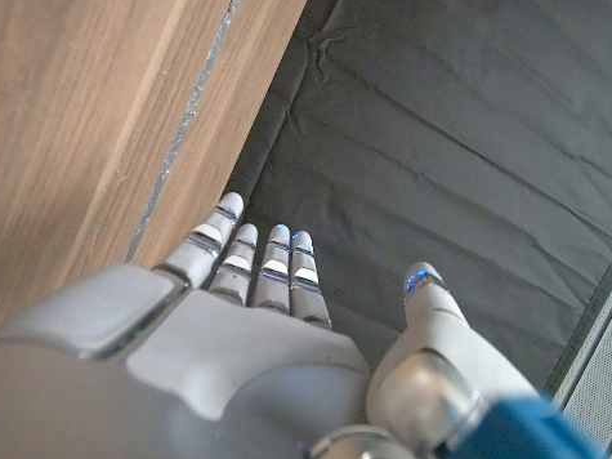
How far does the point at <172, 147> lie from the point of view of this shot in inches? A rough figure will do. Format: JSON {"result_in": 12}
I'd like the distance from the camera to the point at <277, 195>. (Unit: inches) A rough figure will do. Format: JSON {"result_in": 22}
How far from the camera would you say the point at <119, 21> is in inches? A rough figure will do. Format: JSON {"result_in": 7}
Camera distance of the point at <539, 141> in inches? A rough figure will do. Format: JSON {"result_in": 22}
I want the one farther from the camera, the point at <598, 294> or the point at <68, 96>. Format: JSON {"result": "point at <598, 294>"}
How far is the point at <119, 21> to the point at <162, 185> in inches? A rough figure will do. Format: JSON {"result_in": 6}
